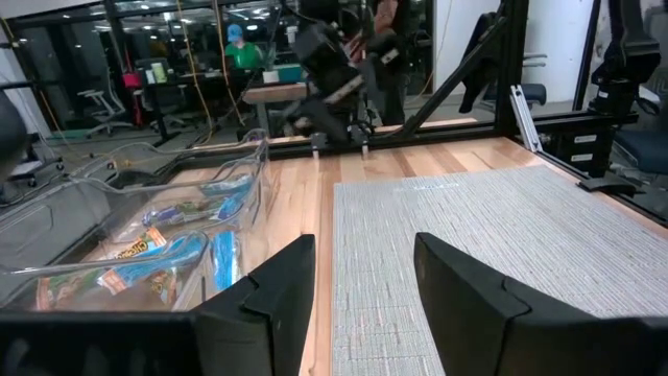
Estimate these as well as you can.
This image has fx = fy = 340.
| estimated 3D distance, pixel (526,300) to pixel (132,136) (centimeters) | 516.5 |
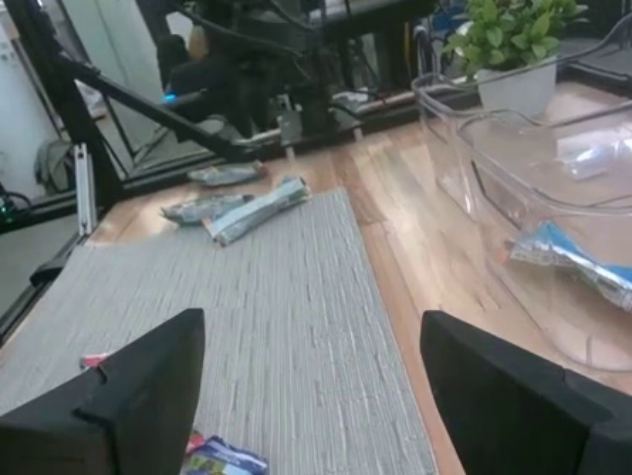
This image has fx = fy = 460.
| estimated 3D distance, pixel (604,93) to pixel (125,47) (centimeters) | 405.1 |
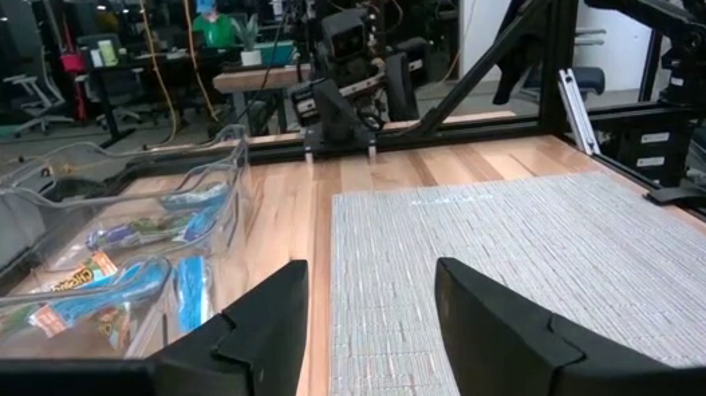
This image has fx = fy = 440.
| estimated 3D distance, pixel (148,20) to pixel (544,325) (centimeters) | 432.9 |
